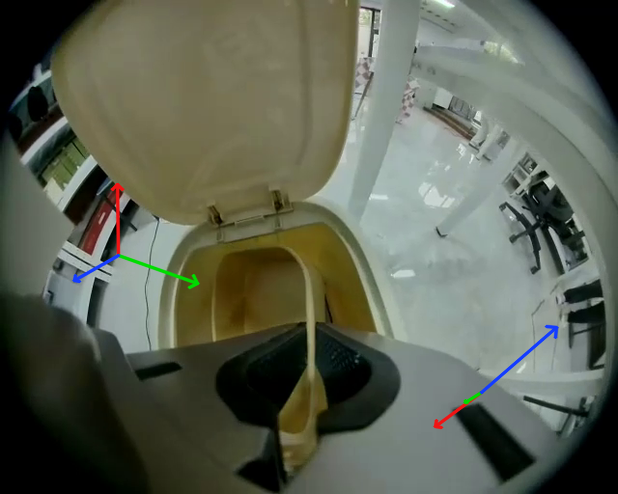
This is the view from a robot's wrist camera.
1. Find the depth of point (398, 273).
Somewhere near 21.3 inches.
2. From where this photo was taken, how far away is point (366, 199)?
Roughly 14.4 inches.
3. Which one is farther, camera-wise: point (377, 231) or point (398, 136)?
Point (398, 136) is further away.
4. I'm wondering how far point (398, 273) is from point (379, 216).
~11.5 inches
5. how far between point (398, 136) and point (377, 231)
54.5 inches
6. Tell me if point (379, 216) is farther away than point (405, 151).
No
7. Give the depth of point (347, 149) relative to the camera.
Estimated at 39.7 inches.
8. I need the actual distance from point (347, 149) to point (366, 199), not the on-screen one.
That's roughly 36.5 inches.
